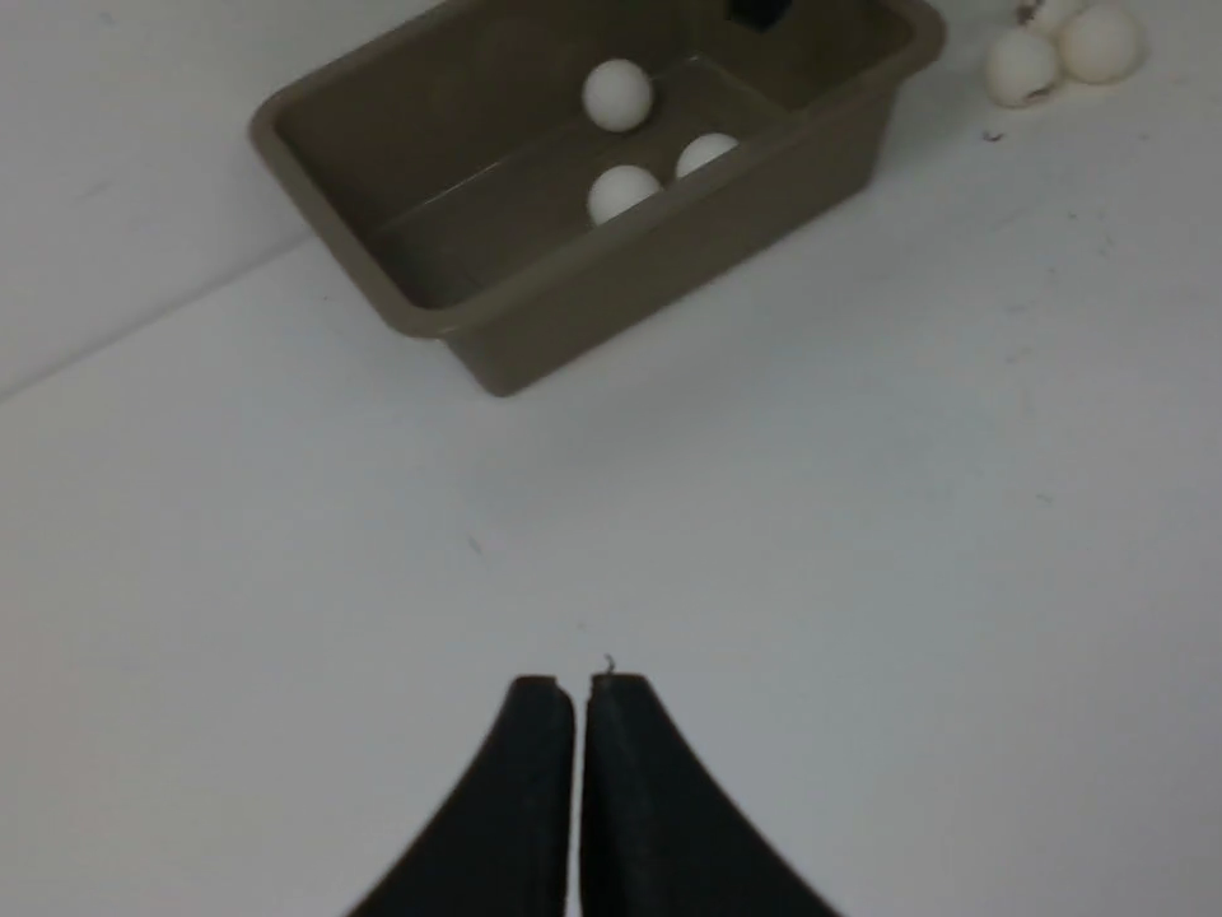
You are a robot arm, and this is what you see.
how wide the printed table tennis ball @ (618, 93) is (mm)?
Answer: about 39 millimetres
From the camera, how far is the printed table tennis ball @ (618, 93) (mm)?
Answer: about 645 millimetres
